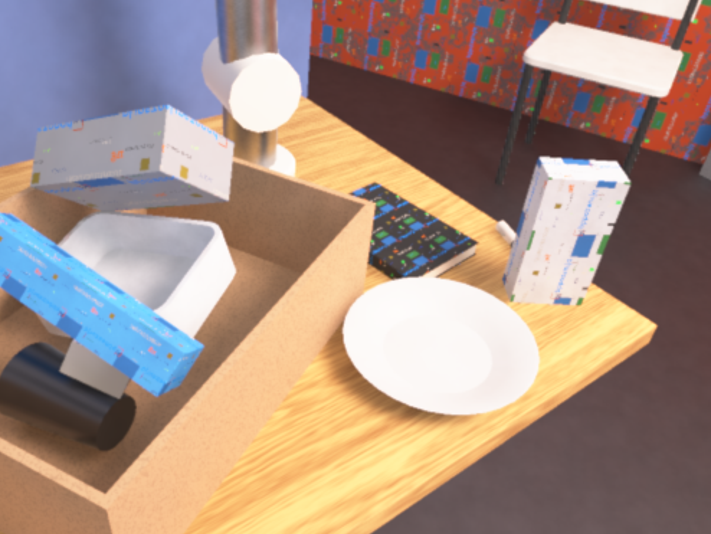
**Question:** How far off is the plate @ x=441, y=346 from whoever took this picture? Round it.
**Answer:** 0.71 m from the camera.

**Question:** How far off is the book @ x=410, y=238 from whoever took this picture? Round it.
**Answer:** 0.83 m from the camera.

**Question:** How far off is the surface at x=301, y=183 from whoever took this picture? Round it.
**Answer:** 0.71 m from the camera.

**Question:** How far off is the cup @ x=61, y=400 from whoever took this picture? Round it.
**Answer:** 0.53 m from the camera.

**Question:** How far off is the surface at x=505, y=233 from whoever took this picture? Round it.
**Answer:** 0.87 m from the camera.

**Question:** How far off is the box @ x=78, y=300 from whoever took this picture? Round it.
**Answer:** 0.51 m from the camera.

